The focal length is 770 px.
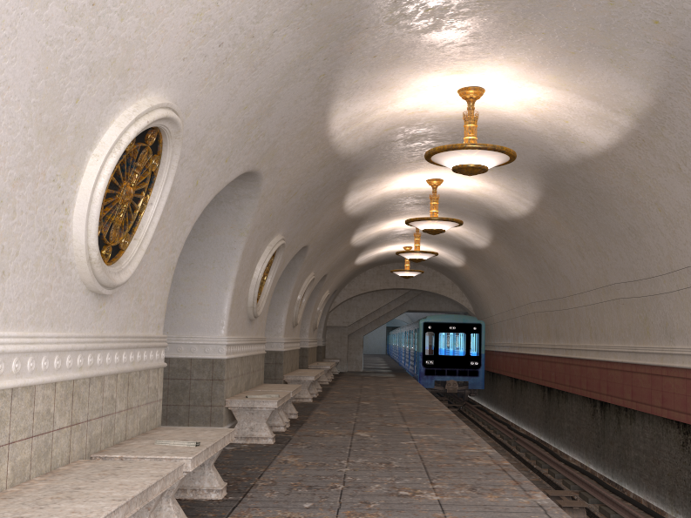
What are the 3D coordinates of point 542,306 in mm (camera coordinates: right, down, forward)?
(4341, 1056, 16823)

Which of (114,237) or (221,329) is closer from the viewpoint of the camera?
(114,237)

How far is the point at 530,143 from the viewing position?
1009 centimetres

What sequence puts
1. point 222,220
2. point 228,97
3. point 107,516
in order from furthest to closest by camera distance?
point 222,220 > point 228,97 > point 107,516

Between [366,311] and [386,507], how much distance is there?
22.8 metres

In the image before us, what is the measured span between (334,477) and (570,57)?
4.45 meters

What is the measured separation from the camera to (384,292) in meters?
28.4

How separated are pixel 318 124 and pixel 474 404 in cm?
2069

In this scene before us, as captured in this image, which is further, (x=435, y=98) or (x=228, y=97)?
(x=435, y=98)

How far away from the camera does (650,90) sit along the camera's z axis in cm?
711

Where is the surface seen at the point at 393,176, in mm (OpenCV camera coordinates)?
(782, -1344, 12568)

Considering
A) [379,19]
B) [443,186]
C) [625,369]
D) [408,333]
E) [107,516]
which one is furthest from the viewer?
[408,333]

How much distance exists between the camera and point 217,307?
29.6ft

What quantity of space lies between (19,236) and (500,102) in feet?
21.0

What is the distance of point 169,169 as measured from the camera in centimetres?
518

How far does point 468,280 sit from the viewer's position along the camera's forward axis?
80.7ft

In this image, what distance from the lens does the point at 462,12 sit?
21.2 ft

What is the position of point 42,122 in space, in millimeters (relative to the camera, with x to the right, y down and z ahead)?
(-1359, -613, 3557)

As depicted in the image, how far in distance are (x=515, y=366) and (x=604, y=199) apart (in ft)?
35.9

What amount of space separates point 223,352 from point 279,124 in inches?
121

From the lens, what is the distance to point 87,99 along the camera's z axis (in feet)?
12.7

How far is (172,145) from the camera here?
5020mm

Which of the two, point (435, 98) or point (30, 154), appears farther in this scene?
point (435, 98)
